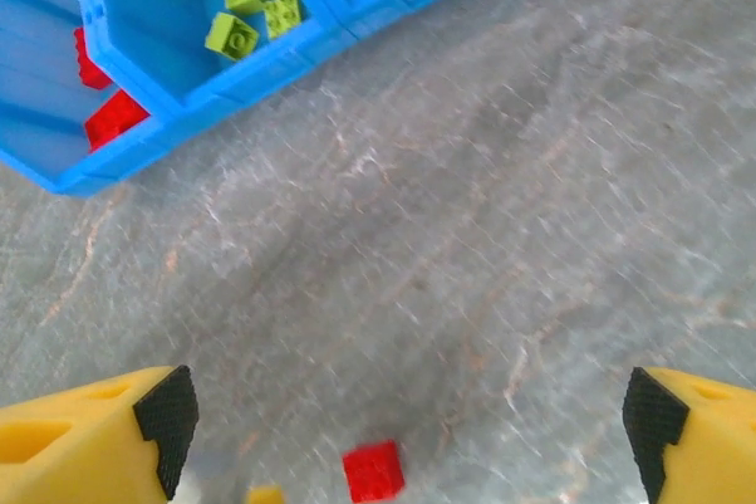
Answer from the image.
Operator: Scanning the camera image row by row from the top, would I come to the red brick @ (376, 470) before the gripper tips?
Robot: No.
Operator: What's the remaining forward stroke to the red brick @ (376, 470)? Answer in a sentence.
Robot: For the fingertips to be even with the red brick @ (376, 470), the arm must advance 0.140 metres.
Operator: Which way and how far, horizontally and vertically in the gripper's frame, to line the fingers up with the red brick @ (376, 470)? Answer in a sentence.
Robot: The sideways and vertical offset from the gripper's axis to the red brick @ (376, 470) is 0.021 metres left and 0.221 metres down.
